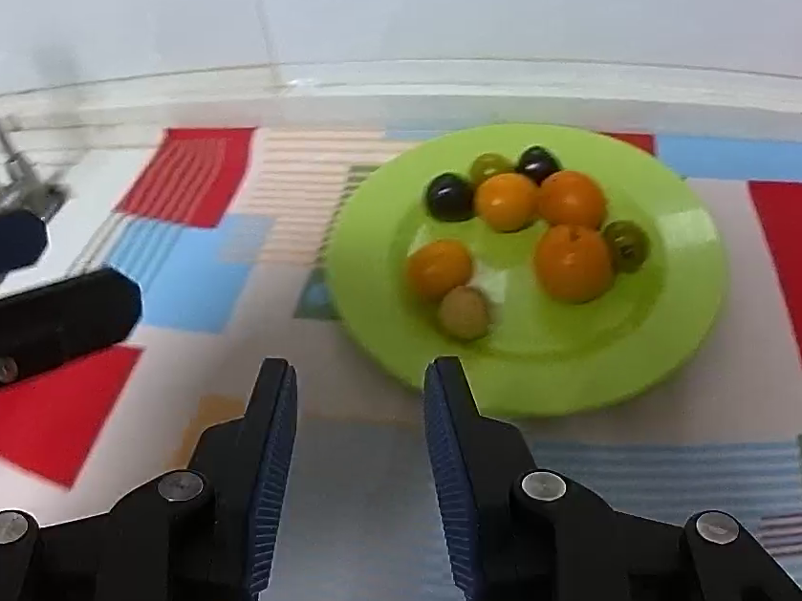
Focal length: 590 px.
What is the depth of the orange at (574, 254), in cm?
29.1
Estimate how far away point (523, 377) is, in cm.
25.2
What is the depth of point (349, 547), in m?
0.22
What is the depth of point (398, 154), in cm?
40.3
